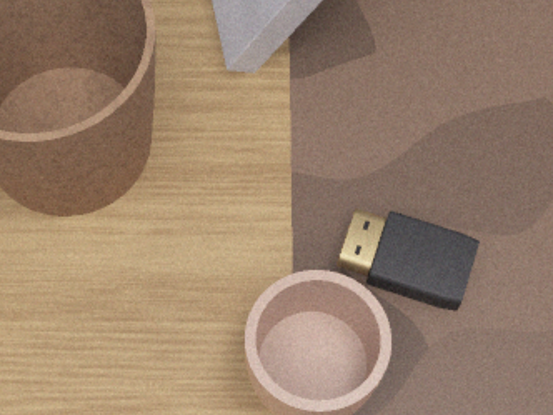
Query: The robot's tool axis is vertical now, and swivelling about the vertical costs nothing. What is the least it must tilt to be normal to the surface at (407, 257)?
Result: 0°
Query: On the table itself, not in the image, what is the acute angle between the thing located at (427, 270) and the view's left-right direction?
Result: 18°
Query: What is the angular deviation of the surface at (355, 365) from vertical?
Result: 90°
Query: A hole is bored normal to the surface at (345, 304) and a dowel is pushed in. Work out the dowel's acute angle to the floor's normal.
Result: 88°
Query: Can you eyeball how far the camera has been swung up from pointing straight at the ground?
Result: 23°
